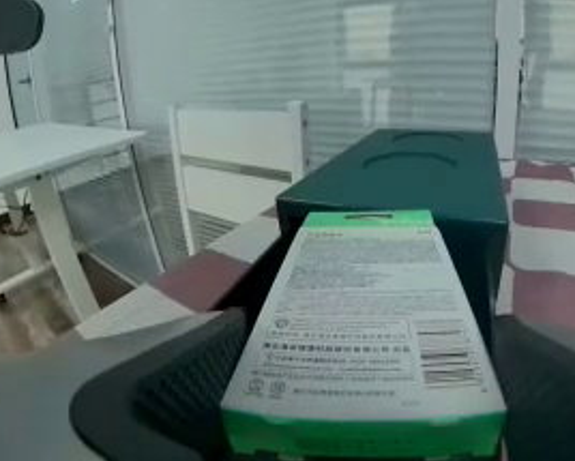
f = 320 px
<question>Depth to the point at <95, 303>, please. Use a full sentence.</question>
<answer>The point at <95, 303> sits 0.941m from the camera.</answer>
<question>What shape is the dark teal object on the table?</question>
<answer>A rectangular box</answer>
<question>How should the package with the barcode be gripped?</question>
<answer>Hold it gently by its opposite side edges so the thin packaging isn't crushed.</answer>
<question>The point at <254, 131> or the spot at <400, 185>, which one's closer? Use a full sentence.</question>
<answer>Measured from the camera, the closer of the spot at <400, 185> and the point at <254, 131> is the spot at <400, 185>.</answer>
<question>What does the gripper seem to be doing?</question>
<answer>Handling a flat printed package</answer>
